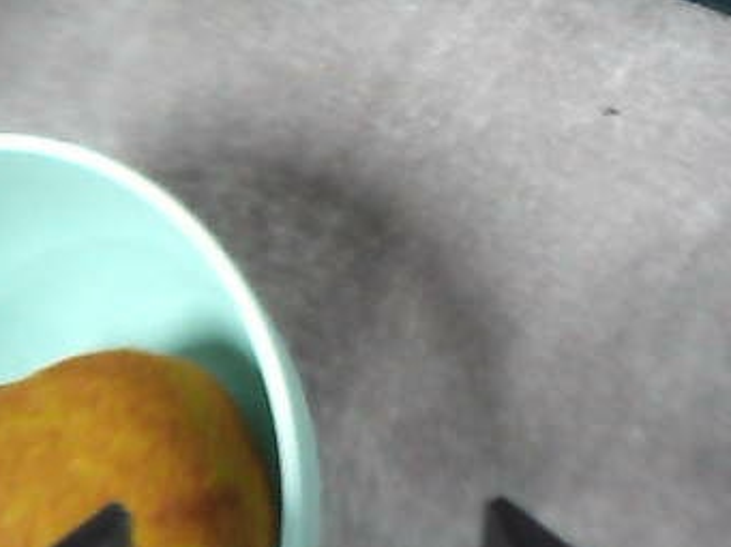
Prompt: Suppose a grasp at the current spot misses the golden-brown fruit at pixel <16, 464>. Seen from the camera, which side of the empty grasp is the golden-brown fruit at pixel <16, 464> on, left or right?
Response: left

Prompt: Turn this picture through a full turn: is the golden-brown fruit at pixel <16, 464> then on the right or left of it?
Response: left

